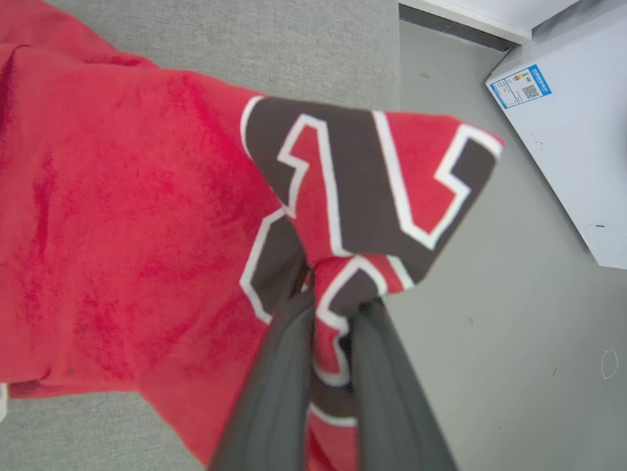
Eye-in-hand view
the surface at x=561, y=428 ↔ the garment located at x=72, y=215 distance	43.6 inches
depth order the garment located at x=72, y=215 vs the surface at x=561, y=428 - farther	the surface at x=561, y=428
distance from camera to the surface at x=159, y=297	5.8 inches
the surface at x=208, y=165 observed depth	5.4 inches
